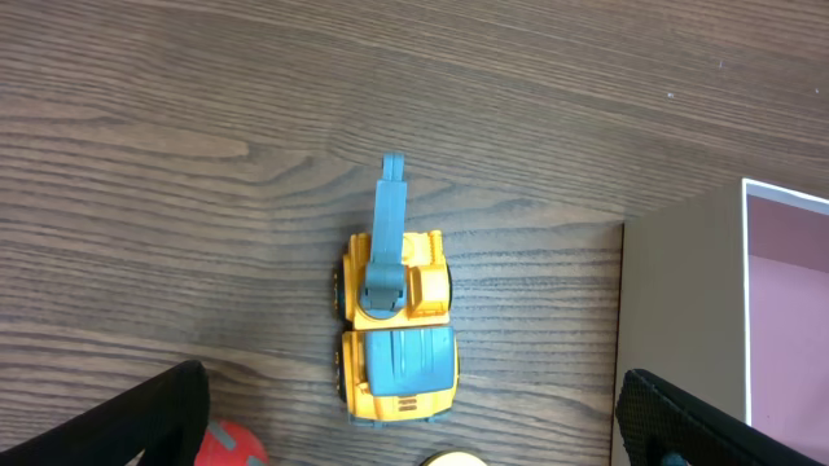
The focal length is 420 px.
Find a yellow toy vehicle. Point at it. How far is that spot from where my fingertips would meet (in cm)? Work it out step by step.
Where the fingertips would meet: pixel (413, 383), depth ≈ 9.5 cm
Yellow toy vehicle: pixel (393, 280), depth ≈ 17.7 cm
Ahead = object depth − fingertip depth = 17.7 − 9.5 = 8.2 cm
Right of the fingertips ≈ -0.9 cm
Down from the fingertips ≈ -1.4 cm
Total distance = √(ahead² + right² + down²) = √(8.2² + (-0.9)² + (-1.4)²) = 8.4 cm
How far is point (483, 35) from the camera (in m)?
0.31
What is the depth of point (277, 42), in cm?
28.2
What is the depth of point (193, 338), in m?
0.23
